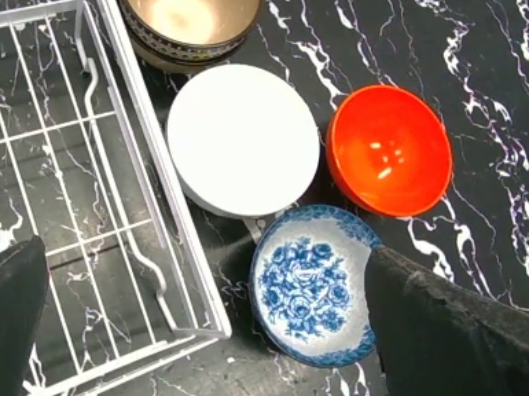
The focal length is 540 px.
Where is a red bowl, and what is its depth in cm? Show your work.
Pixel: (389, 151)
Edge pixels: (388, 85), (388, 215)
Size in pixels = 215 − 85 = 130 px
Physical size ≈ 10.9 cm
Distance = focal length × physical size ÷ size in pixels = 540 × 10.9 ÷ 130 = 45.3 cm
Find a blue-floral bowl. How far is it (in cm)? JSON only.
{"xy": [312, 253], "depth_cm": 44.3}
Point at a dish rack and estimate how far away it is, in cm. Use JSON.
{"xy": [124, 315], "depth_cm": 40.4}
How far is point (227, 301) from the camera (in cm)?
42.7
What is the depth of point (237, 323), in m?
0.425
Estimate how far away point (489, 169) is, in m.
0.534
